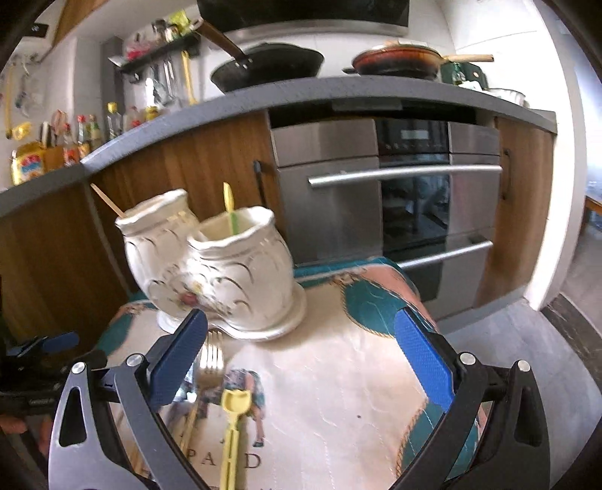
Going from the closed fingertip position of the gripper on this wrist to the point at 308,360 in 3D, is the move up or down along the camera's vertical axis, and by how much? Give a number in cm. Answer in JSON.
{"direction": "down", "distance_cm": 6.8}

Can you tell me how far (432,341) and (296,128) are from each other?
0.415m

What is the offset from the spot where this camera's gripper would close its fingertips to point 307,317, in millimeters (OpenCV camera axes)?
(9, 40, 117)

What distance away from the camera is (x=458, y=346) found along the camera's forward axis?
0.641 m

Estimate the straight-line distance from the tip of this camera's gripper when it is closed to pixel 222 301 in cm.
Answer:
8.8

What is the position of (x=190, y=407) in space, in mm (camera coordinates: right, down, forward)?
(-97, 145, 156)

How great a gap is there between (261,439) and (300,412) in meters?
0.039

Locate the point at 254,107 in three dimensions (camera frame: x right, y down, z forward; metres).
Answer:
(-0.077, -0.242, 0.347)

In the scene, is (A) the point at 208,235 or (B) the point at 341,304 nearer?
(A) the point at 208,235

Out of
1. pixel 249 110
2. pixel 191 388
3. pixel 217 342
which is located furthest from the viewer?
pixel 249 110

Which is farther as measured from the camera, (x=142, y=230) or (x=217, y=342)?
(x=217, y=342)

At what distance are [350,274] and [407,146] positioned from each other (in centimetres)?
31.9

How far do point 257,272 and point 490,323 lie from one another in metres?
0.995

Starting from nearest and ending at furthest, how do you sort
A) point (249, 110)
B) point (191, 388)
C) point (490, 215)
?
point (191, 388) < point (249, 110) < point (490, 215)

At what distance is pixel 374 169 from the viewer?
400 millimetres

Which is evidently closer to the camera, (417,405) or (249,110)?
(417,405)

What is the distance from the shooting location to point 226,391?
6.63 inches

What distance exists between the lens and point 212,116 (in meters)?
0.346

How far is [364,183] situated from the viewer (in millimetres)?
446

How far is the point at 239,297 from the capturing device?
7.22 inches

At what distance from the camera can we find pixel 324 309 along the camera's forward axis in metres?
0.253

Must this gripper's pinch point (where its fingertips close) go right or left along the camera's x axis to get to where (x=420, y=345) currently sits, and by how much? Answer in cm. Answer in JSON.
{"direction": "right", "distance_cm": 4.8}

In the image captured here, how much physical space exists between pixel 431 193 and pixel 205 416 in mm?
569

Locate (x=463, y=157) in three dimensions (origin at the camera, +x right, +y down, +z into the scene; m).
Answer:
(0.401, -0.217, 0.425)

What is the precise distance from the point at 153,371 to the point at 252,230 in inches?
5.14

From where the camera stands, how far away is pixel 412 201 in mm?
471

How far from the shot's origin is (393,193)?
0.461 metres
